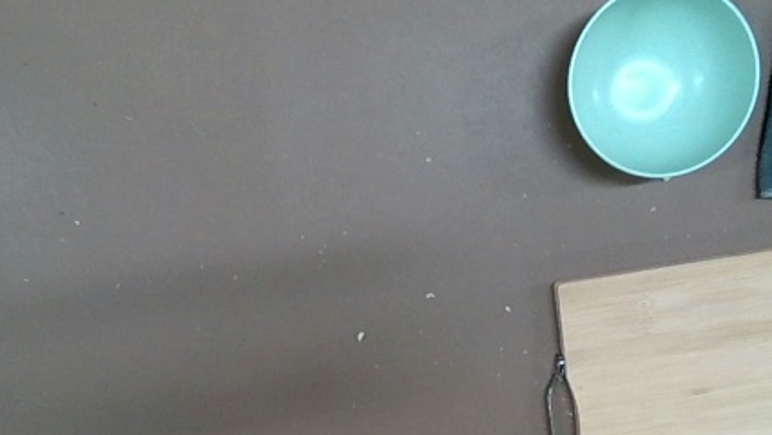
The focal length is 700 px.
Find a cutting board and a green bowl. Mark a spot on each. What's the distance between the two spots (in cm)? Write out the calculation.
Cutting board: pixel (720, 397), depth ≈ 57.4 cm
Green bowl: pixel (664, 66), depth ≈ 52.3 cm
Gap in the image plane ≈ 26.3 cm
Depth gap = 57.4 − 52.3 = 5.1 cm
Total distance = √(gap in the image plane² + depth gap²) = √(26.3² + 5.1²) = 26.8 cm
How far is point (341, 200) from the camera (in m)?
0.559
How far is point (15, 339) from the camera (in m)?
0.585
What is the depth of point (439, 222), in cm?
56.1
